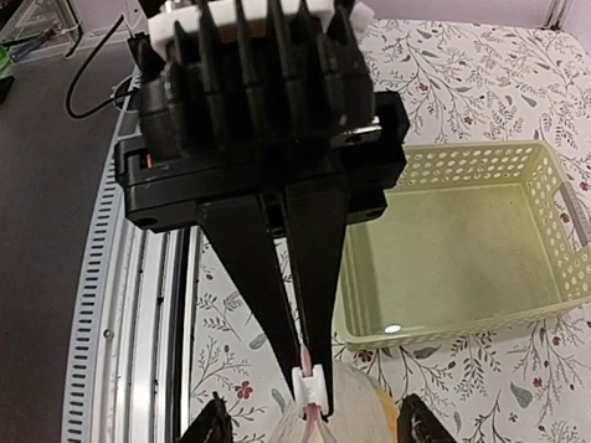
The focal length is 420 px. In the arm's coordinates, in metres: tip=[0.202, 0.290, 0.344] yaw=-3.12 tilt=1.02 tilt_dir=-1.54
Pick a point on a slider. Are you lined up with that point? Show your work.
Slider: at (312, 380)
Going straight down, the gripper lands at: (314, 420)
Gap right in the picture ≈ -0.001 m
Gap up in the picture ≈ 0.013 m
Picture right, in the arm's axes = (cos(yaw), sin(yaw)) = (cos(-3.12), sin(-3.12)) = (-1.000, -0.022)
Picture up, in the arm's axes = (-sin(yaw), cos(yaw)) = (0.022, -1.000)
Move = gap right × picture right + gap up × picture up = -0.001 × (-1.000, -0.022) + 0.013 × (0.022, -1.000) = (0.001, -0.013) m
Goal = tip + move = (0.202, 0.290) + (0.001, -0.013) = (0.203, 0.277) m
Length of the move = √(0.001² + (-0.013)²) = 0.013 m
Lined up (within 0.02 m)? 0.013 < 0.02, so yes
